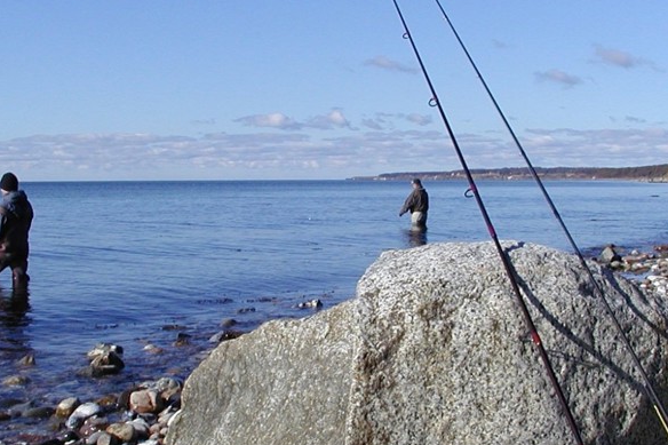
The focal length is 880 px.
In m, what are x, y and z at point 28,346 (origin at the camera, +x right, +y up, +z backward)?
(-5.32, -2.15, -15.26)

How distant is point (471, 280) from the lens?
4.81 meters

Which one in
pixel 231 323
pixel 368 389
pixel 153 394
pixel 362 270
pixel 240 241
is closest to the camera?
pixel 368 389

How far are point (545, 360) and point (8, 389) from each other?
384 inches

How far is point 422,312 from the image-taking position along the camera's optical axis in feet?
15.4

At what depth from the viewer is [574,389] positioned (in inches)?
185

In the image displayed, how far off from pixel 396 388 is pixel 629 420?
1.31 m

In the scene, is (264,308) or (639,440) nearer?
(639,440)

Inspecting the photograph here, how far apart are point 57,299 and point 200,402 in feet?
49.5

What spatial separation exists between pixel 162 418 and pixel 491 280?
6717mm

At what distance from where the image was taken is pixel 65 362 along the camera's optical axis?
1411 cm

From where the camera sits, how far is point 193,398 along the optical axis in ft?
21.7

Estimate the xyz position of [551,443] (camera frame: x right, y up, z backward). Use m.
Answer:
(1.13, -1.14, -4.56)

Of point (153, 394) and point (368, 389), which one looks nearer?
point (368, 389)

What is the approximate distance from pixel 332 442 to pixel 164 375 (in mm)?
8337

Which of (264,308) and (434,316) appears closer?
(434,316)

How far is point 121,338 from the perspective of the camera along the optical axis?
16.2 m

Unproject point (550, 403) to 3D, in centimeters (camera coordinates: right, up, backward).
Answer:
(113, -95, -462)

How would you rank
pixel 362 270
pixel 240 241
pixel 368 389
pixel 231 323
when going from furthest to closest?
pixel 240 241
pixel 362 270
pixel 231 323
pixel 368 389

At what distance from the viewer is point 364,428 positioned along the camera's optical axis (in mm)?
4596

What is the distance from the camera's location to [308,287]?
23.2 metres

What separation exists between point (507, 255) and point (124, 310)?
1550 cm

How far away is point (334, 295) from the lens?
2145 centimetres
